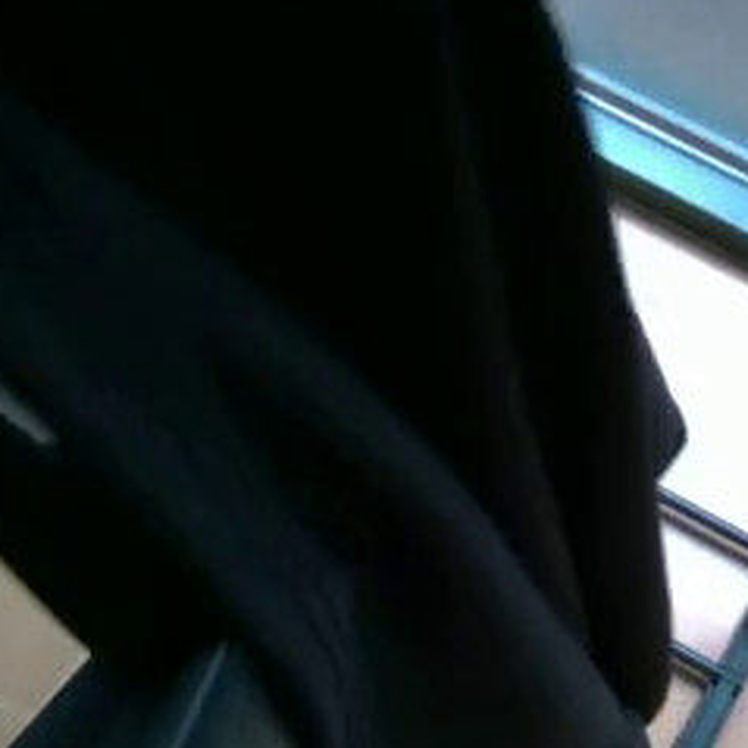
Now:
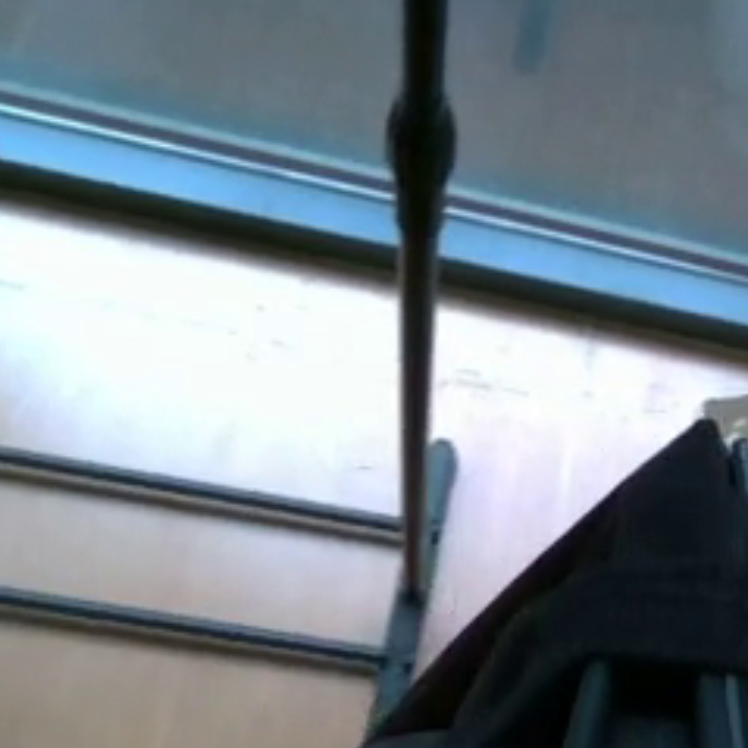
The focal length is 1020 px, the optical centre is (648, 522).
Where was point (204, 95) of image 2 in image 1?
[719, 103]
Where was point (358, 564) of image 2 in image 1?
[721, 580]
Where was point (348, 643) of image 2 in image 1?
[695, 652]
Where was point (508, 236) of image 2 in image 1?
out of view
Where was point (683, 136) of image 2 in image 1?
out of view
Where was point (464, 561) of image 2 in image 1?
out of view
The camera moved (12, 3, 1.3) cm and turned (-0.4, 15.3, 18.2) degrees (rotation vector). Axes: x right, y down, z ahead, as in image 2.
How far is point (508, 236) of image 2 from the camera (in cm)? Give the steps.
In image 1: out of view, so can't triangulate
Estimated depth: about 132.4 cm
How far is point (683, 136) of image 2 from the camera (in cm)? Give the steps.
In image 1: out of view, so can't triangulate
Estimated depth: about 117.7 cm
